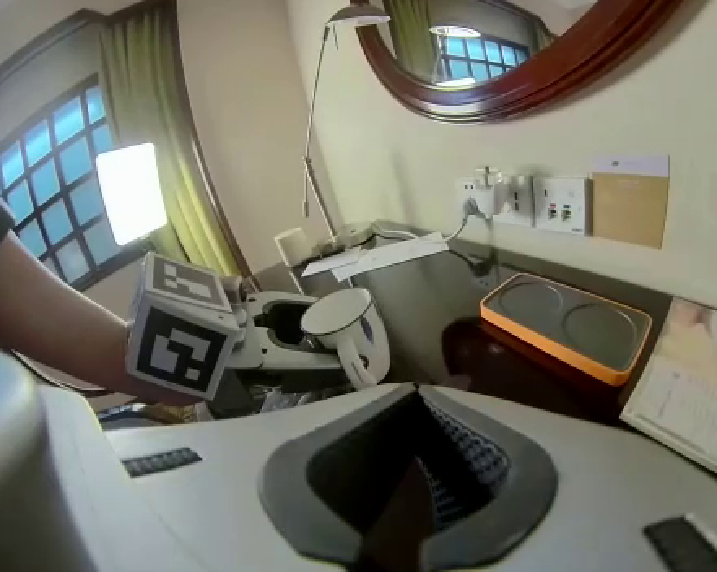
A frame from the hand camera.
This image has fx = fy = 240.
estimated depth of the spot at x=610, y=67 ... 11.2 centimeters
distance from camera to the spot at x=345, y=205 ... 124.9 centimeters
the cup at x=345, y=327 distance to camera ... 22.7 centimeters
the spot at x=270, y=210 camera range ... 126.7 centimeters
distance from camera to the spot at x=337, y=38 ... 62.8 centimeters
closer: the spot at x=264, y=124 or the spot at x=415, y=231 ... the spot at x=415, y=231
Distance (the cup at x=345, y=327, the spot at x=610, y=67) ... 40.6 centimeters
